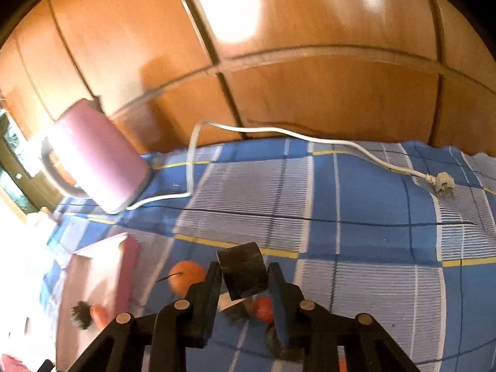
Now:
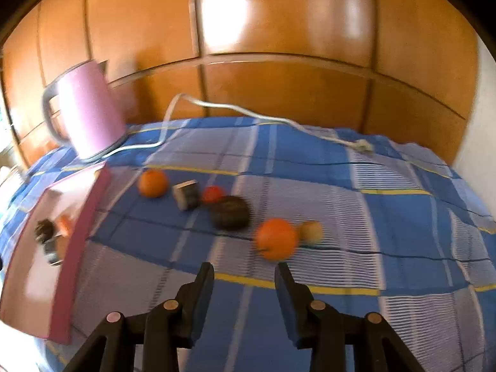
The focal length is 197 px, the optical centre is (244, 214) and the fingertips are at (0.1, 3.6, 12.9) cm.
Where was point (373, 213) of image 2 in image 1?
[449, 295]
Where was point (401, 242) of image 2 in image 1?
[467, 333]
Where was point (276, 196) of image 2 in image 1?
[347, 295]
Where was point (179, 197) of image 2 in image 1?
[223, 304]
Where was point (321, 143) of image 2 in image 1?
[398, 183]
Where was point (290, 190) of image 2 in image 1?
[365, 282]
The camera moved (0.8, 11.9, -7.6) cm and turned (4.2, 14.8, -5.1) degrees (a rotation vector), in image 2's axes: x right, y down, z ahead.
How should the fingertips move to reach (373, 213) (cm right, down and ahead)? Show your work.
Match in image 1: (449, 295)
Lens distortion: too large to triangulate
Depth ≈ 21.9 cm
Right of the camera ≈ 17.2 cm
Down from the camera ≈ -0.2 cm
From the fingertips = (right, down, depth) − fingertips = (17.2, -0.2, 21.9) − (0.1, 3.6, 12.9) = (17.1, -3.8, 9.0) cm
Would closing now pinch that exact spot? no
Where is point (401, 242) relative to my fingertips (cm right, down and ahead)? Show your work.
Match in image 1: (467, 333)
Lens distortion: too large to triangulate
Depth ≈ 18.5 cm
Right of the camera ≈ 19.7 cm
Down from the camera ≈ 3.5 cm
From the fingertips = (right, down, depth) − fingertips = (19.7, 3.5, 18.5) − (0.1, 3.6, 12.9) = (19.6, -0.1, 5.6) cm
Would closing now pinch that exact spot? no
